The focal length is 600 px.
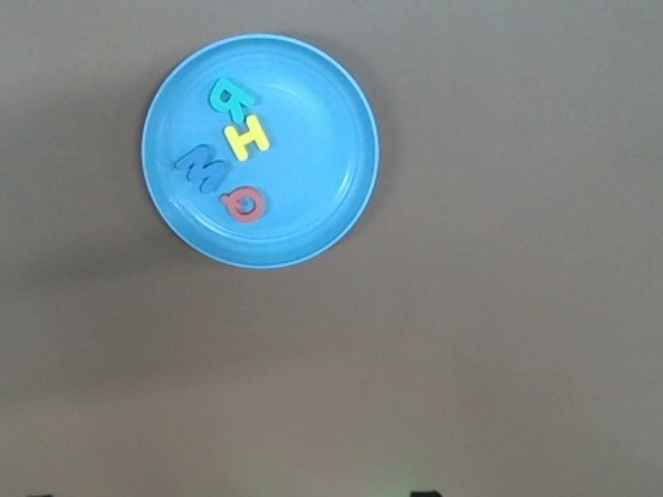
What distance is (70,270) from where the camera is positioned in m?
0.546

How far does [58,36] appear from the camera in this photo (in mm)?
471

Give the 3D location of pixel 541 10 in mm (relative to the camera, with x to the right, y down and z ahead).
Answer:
(165, -189, 502)

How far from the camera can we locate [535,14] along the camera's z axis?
0.503 m

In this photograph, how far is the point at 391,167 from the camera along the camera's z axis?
0.540 meters

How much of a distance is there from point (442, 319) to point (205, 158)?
0.278 metres

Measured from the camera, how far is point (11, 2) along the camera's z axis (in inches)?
18.01

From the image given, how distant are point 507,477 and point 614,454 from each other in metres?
0.120

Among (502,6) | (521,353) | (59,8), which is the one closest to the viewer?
(59,8)

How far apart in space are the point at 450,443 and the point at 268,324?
25.0cm

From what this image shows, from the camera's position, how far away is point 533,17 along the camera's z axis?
50.4 cm

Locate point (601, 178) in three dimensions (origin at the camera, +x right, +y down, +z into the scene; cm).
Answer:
(24.0, -6.1, 56.3)

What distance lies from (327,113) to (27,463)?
0.499 meters

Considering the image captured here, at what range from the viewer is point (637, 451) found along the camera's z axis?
0.691 m

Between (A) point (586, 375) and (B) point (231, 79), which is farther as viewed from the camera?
(A) point (586, 375)

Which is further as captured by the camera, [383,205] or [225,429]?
[225,429]

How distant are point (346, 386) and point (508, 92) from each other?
320mm

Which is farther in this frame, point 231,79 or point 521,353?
point 521,353

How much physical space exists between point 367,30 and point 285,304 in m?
0.255

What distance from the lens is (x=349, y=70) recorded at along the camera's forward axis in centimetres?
50.4

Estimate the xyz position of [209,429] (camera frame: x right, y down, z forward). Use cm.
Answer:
(-13.1, 19.6, 62.8)

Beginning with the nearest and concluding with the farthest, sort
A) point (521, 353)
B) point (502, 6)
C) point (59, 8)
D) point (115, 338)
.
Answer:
point (59, 8) < point (502, 6) < point (115, 338) < point (521, 353)

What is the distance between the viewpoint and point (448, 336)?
0.612m
